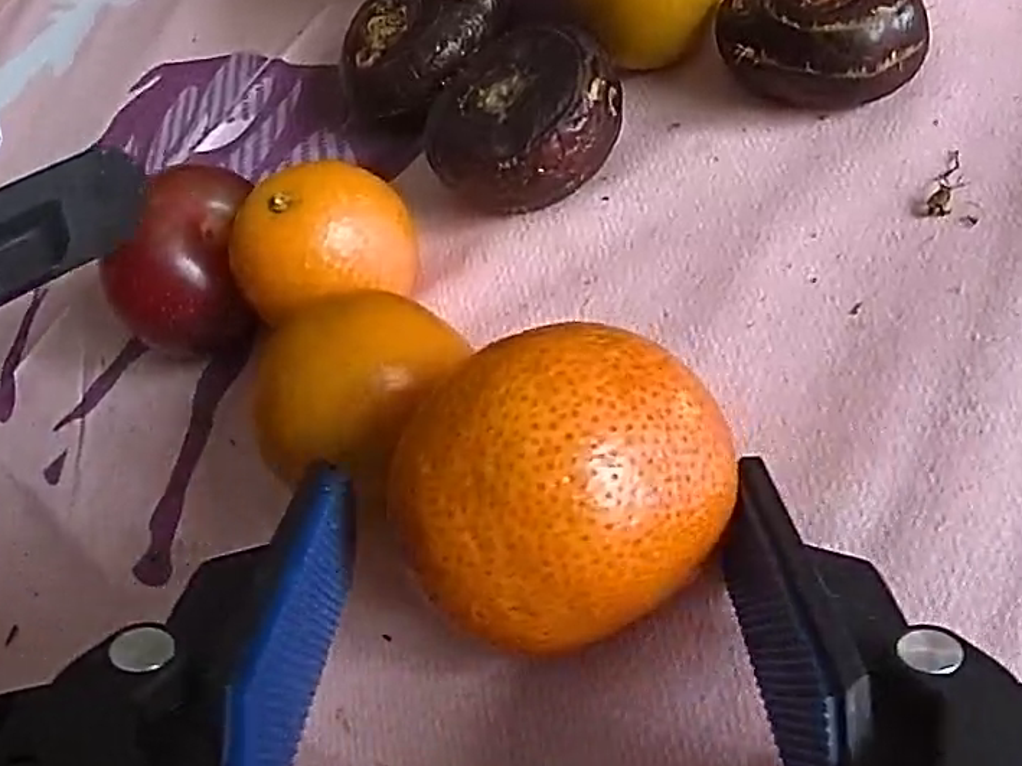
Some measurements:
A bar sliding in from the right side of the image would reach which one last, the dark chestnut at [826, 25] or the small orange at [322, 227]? the small orange
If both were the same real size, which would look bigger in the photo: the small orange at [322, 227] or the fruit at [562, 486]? the fruit
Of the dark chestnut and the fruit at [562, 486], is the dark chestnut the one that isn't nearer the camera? yes
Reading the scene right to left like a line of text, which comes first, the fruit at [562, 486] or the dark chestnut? the dark chestnut
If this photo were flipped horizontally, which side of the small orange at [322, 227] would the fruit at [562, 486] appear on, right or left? left
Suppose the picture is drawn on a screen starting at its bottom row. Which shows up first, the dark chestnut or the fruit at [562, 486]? the fruit
